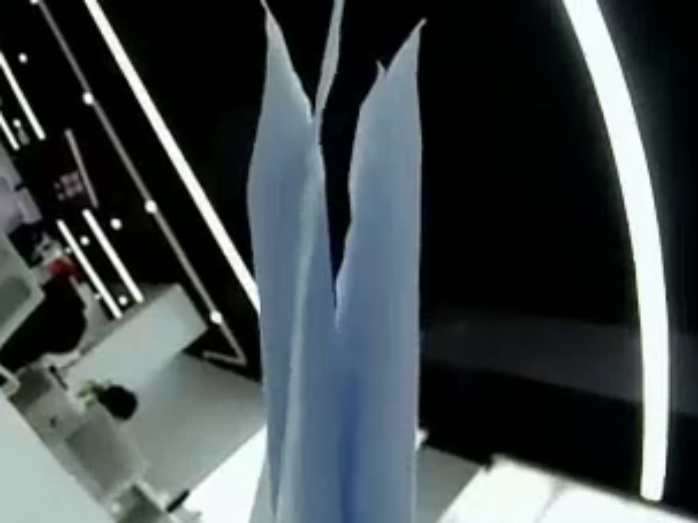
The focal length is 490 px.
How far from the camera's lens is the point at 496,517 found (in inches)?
111.10

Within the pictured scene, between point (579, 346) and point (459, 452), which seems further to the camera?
point (459, 452)

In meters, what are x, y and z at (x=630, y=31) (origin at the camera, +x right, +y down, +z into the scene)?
(1.166, -1.027, 1.623)

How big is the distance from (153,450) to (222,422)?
3.271 ft

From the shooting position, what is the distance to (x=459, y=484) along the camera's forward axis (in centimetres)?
322.0

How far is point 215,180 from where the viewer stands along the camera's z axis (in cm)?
426.4

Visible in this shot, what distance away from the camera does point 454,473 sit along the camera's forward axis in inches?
131.52

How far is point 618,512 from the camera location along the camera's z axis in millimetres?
2437

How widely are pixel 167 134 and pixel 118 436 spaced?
250.9 cm

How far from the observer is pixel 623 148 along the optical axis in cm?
150.1

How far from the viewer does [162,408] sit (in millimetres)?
6172

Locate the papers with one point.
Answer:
[335,484]

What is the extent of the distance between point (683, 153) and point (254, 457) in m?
4.376

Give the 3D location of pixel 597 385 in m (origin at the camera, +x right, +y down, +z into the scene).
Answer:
(1.545, 0.681, 2.642)

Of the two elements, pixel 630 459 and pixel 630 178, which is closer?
pixel 630 178

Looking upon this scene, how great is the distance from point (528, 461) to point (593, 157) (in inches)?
87.44

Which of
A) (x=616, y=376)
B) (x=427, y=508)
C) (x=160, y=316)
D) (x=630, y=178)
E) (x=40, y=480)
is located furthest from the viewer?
(x=160, y=316)

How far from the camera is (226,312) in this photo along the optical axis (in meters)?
5.750
